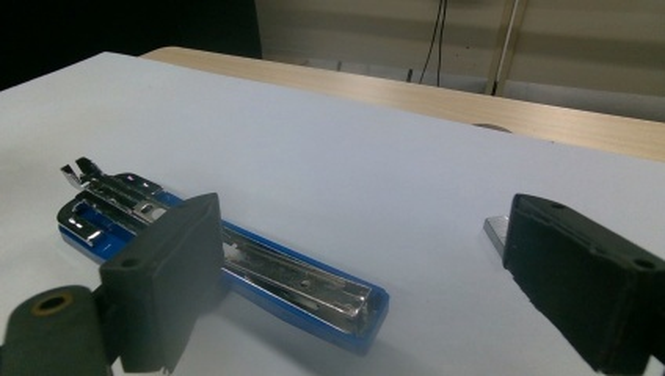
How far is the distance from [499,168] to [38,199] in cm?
33.5

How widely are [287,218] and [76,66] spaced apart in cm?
45.9

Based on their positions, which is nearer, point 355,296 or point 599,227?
point 599,227

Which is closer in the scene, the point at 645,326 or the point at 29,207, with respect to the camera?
the point at 645,326

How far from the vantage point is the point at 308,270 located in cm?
14.0

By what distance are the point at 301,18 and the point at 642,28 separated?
1171 mm

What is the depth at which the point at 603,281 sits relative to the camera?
65mm

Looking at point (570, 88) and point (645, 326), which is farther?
point (570, 88)

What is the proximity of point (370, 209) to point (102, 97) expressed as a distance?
13.71 inches

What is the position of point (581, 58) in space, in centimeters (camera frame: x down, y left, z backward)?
(-43.0, -83.1, -112.8)

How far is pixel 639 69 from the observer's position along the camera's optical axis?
3.515ft

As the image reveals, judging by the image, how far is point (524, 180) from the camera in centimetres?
22.5

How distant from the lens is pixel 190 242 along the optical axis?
7.5 cm

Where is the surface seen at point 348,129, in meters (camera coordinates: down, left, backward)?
(-0.049, -0.014, -0.290)

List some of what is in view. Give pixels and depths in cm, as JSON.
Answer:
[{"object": "small staple block", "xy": [494, 234], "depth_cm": 18.8}]

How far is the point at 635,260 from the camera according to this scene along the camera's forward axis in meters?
0.062

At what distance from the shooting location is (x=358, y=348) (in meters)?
0.123

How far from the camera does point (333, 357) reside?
14.9 cm
